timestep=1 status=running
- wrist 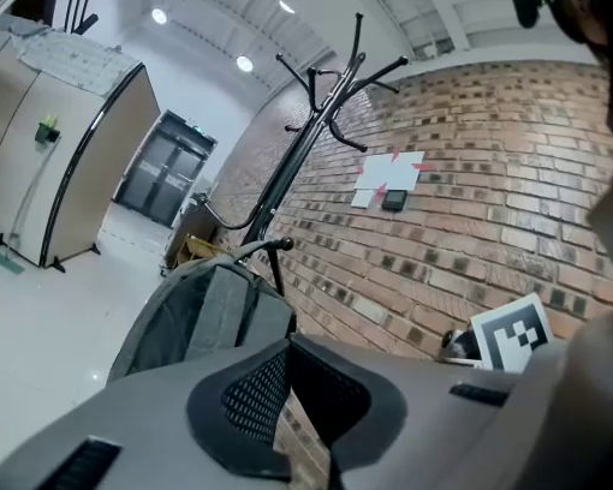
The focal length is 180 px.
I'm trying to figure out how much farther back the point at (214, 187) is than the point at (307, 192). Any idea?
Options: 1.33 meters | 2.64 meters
2.64 meters
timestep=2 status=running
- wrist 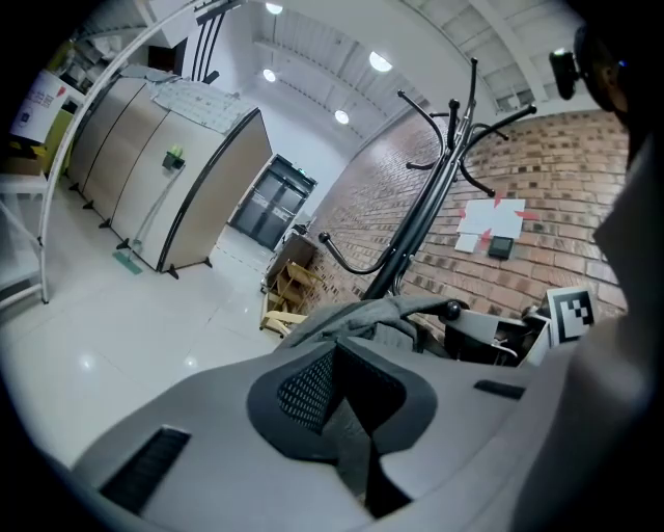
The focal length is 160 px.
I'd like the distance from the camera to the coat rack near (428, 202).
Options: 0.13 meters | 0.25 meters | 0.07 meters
0.25 meters
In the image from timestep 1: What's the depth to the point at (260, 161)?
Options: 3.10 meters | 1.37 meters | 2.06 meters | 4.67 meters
2.06 meters
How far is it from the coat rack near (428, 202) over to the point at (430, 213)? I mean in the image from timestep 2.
0.02 meters
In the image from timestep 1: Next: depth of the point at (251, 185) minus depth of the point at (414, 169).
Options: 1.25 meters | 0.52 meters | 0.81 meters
1.25 meters
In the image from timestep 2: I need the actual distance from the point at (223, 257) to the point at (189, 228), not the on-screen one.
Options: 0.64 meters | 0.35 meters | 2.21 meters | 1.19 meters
1.19 meters
